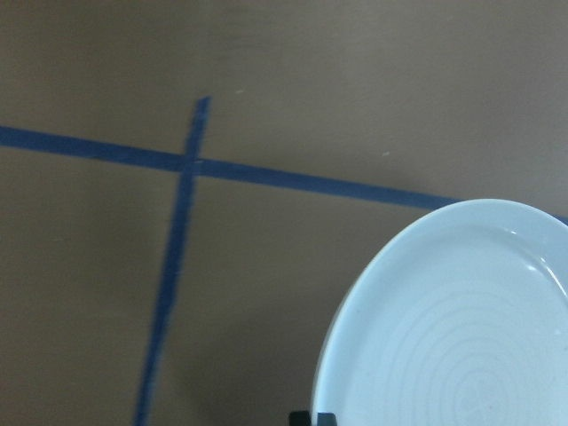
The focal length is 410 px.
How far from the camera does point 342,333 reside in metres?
0.180

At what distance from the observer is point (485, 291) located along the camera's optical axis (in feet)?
0.689

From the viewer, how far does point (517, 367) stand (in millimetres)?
215

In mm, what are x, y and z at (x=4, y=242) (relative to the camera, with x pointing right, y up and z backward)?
(-138, -14, -204)

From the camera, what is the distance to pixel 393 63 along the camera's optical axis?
10.99 inches

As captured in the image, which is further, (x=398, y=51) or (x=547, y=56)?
(x=547, y=56)

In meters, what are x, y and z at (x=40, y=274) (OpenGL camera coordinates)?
(-0.123, -0.030, -0.208)

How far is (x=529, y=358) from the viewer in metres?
0.217

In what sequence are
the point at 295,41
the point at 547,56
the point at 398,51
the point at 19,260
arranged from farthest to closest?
the point at 547,56
the point at 398,51
the point at 295,41
the point at 19,260

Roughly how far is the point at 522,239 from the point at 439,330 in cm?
6.6

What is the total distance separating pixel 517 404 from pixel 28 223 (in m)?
0.267

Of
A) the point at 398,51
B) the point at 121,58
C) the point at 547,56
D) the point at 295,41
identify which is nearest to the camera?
the point at 121,58

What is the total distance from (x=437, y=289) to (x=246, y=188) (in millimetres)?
116

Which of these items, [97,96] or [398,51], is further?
[398,51]

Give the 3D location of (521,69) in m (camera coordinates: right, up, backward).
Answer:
(0.180, 0.111, -0.312)

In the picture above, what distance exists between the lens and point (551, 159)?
0.313 metres

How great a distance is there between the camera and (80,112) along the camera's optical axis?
219 mm

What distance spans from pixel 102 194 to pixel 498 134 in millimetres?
269

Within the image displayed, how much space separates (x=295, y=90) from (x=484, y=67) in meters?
0.151

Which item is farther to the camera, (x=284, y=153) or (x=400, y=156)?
(x=400, y=156)

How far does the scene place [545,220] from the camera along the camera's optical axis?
0.679ft

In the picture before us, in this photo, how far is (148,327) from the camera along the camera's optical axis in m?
0.221

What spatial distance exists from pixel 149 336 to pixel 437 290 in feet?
0.495
